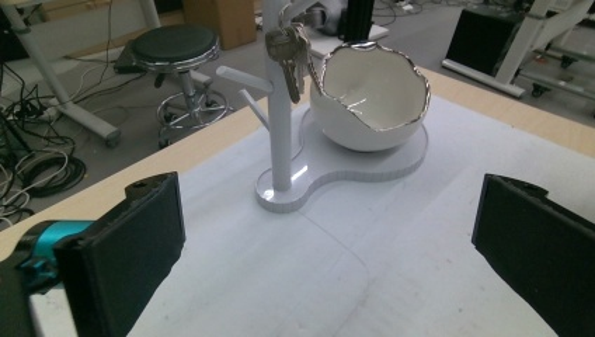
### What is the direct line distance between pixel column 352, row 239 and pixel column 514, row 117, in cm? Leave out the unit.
38

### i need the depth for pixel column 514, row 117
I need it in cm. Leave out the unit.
48

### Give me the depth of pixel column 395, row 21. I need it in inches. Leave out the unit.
101

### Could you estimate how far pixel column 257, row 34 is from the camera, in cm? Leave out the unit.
232

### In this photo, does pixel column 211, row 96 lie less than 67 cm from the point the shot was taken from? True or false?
False

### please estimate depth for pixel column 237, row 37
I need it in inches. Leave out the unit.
85

